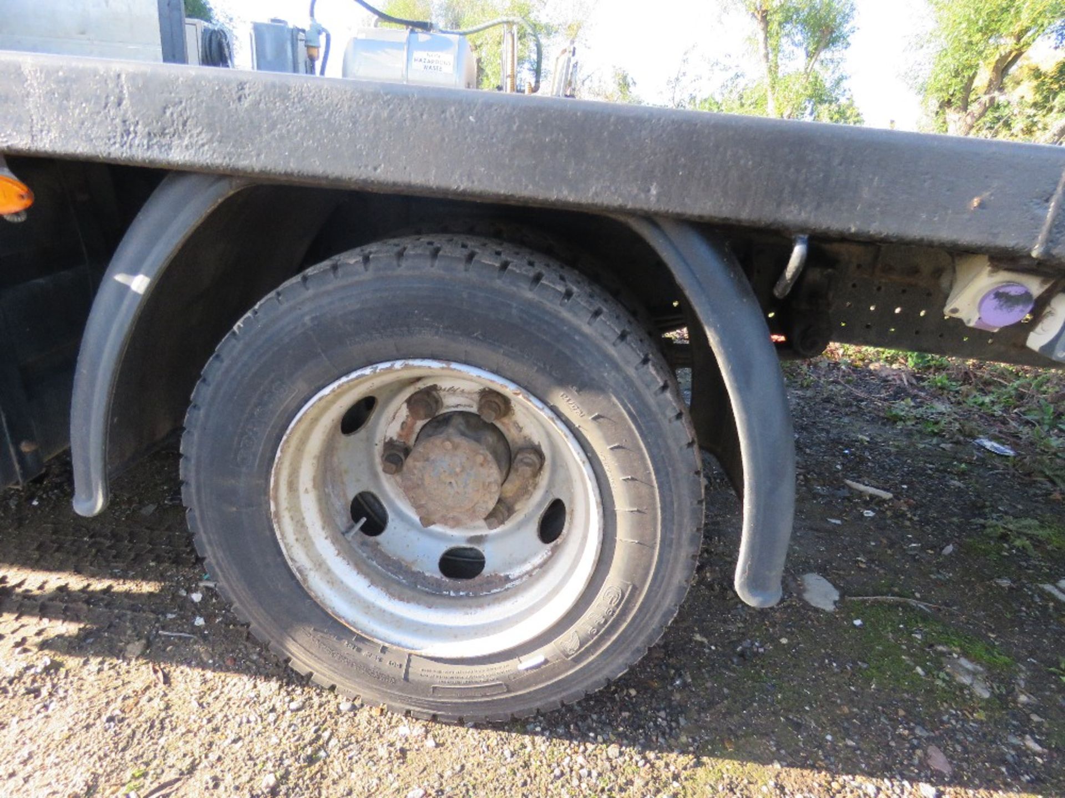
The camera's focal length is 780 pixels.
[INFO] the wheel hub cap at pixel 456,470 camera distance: 115.8 cm
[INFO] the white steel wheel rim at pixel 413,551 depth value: 126.4 cm
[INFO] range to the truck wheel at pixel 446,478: 116.5 cm
